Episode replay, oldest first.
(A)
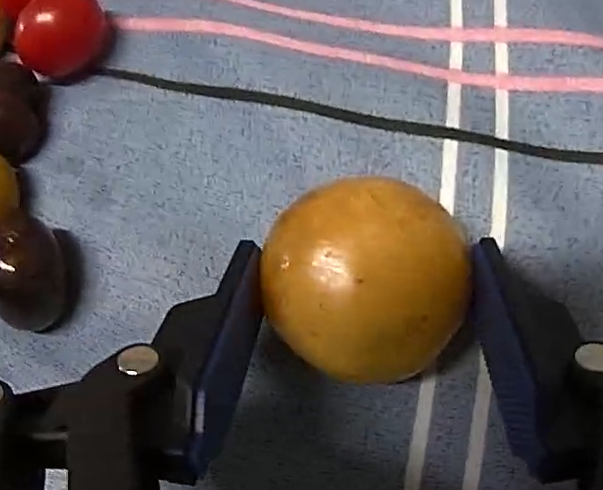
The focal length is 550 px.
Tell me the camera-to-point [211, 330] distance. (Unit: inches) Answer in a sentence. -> The camera is separated from point [211, 330] by 3.7 inches.
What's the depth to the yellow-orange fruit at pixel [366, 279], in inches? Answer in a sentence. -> From the lens, the yellow-orange fruit at pixel [366, 279] is about 4.0 inches away.
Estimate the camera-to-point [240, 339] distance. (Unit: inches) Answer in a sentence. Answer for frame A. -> From the lens, point [240, 339] is about 3.9 inches away.
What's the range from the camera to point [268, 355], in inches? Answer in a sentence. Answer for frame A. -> The camera sees point [268, 355] at a depth of 5.1 inches.
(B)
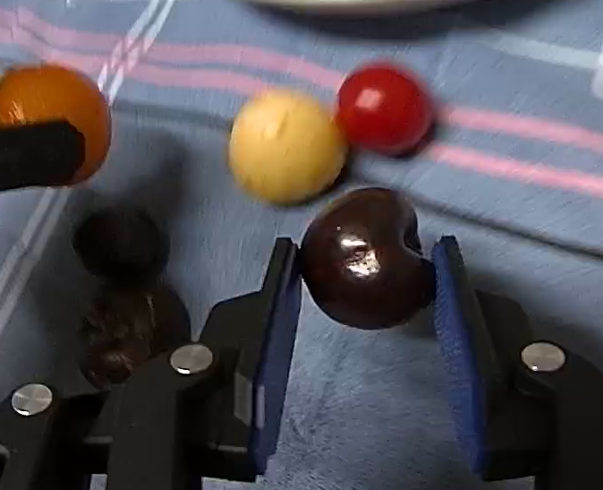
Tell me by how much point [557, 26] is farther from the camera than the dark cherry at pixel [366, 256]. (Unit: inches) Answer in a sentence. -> The range offset of point [557, 26] beyond the dark cherry at pixel [366, 256] is 2.2 inches.
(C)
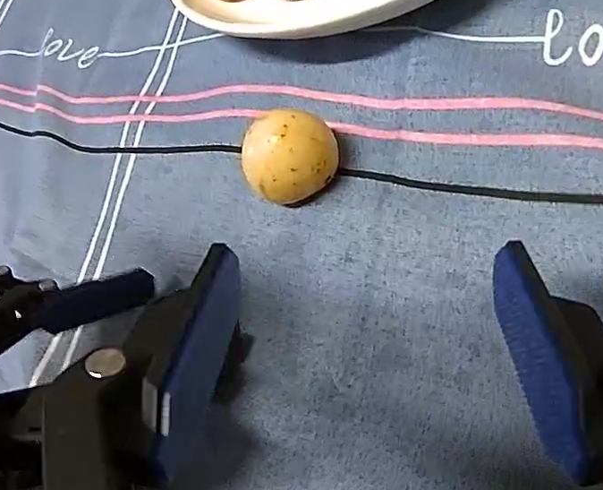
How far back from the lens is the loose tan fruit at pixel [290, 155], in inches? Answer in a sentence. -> The distance from the camera to the loose tan fruit at pixel [290, 155] is 8.0 inches.
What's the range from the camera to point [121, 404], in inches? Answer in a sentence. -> From the viewpoint of this photo, point [121, 404] is 3.2 inches away.
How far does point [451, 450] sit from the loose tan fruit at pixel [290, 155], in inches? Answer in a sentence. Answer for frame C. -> The real-world distance between the loose tan fruit at pixel [290, 155] and point [451, 450] is approximately 4.7 inches.
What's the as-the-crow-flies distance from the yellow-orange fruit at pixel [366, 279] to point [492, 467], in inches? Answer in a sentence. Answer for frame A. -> The distance of the yellow-orange fruit at pixel [366, 279] from point [492, 467] is about 2.2 inches.
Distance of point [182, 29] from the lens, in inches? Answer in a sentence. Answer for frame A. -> Point [182, 29] is at a depth of 6.4 inches.
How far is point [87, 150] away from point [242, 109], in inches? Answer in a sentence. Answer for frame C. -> distance from point [87, 150] to point [242, 109] is roughly 4.7 inches
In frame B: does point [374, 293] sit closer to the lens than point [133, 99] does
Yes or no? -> yes
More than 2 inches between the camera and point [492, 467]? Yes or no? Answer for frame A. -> yes
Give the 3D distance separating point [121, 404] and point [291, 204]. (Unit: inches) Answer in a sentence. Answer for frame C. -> Point [121, 404] and point [291, 204] are 6.1 inches apart.
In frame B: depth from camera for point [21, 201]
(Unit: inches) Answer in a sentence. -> Relative to the camera, point [21, 201] sits at a depth of 10.0 inches.
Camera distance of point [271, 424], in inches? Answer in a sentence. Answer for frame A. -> Point [271, 424] appears at a camera distance of 4.9 inches.
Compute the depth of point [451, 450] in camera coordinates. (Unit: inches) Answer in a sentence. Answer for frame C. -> Point [451, 450] sits 6.5 inches from the camera.
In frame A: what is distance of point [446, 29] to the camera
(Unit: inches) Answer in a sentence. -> Seen from the camera, point [446, 29] lies at a depth of 5.7 inches.
